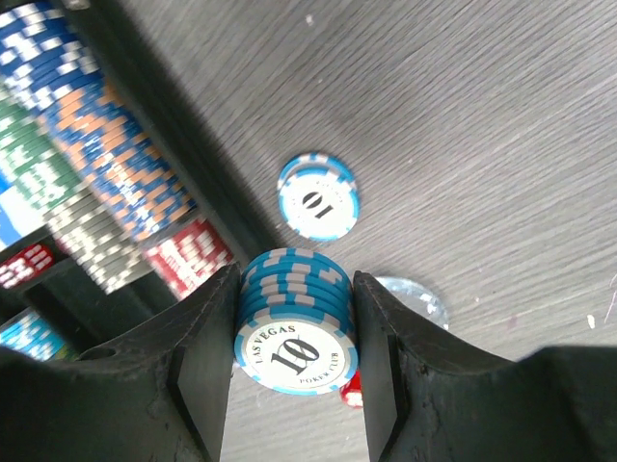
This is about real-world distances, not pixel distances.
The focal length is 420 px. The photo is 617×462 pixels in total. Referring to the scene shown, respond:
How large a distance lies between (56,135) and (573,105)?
0.207 m

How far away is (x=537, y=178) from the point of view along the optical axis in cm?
17.7

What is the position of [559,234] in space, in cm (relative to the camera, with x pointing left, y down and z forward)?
(-11.3, 0.2, 18.7)

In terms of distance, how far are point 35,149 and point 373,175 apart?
0.518 ft

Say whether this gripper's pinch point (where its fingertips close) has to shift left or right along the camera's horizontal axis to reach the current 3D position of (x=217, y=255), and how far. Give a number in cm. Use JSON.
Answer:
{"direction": "left", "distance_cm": 4.0}

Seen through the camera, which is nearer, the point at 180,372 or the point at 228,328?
the point at 180,372

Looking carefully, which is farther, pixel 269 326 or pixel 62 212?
pixel 62 212

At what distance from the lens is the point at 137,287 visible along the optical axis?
265 millimetres

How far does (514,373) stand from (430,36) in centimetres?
15.0

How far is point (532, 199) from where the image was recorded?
0.182 metres

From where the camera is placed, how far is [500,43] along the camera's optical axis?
15.5 cm

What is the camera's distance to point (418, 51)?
163 mm

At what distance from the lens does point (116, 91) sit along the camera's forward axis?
17.5cm

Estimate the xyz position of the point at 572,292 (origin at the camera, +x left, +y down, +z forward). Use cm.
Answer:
(-12.7, 3.0, 20.1)

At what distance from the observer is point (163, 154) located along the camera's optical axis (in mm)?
180

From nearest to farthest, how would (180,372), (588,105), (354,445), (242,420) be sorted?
(180,372)
(588,105)
(354,445)
(242,420)

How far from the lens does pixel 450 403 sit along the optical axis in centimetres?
5.3

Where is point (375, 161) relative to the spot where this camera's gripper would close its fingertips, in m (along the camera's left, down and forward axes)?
(-0.035, -0.050, 0.043)

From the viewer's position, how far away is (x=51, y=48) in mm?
161

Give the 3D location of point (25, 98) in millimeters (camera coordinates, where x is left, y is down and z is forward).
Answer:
(115, -54, 167)

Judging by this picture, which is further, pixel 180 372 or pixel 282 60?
pixel 282 60

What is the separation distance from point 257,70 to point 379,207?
0.279 feet

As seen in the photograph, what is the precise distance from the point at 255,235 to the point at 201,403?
0.128 m

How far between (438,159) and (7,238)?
0.833ft

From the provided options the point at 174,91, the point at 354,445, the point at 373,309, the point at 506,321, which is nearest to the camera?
the point at 373,309

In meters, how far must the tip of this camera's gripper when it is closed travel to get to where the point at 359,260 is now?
0.082

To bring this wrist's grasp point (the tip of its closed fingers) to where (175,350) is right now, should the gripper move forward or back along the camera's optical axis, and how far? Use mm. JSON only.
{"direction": "back", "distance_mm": 73}
